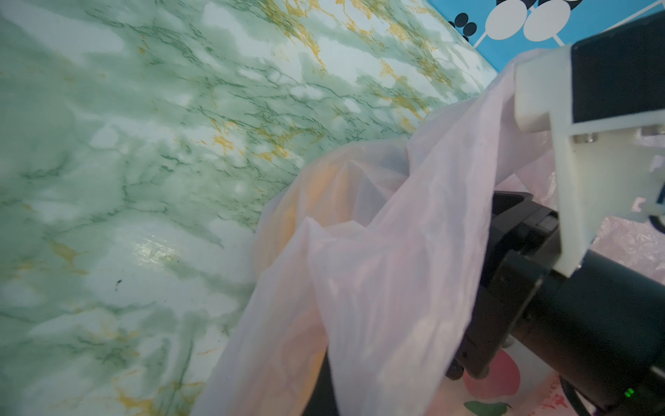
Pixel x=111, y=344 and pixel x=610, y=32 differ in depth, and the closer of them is pixel x=610, y=32.
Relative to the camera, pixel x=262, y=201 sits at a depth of 16.7 cm.
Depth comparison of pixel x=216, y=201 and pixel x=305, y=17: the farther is pixel x=305, y=17.
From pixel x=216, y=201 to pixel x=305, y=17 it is 18.7 cm.
